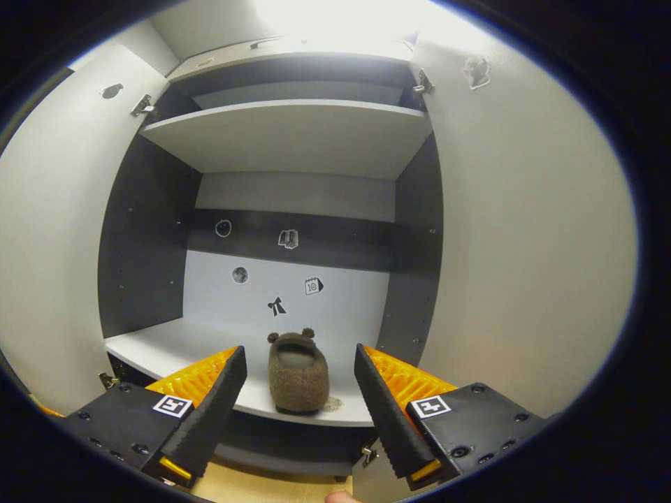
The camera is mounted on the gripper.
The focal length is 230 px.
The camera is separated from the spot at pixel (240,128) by 29.3 centimeters.
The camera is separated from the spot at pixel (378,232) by 47.8 centimeters.
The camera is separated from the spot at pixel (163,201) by 35.6 centimeters.
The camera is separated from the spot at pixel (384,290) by 46.9 centimeters.
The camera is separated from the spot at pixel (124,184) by 23.3 centimeters.
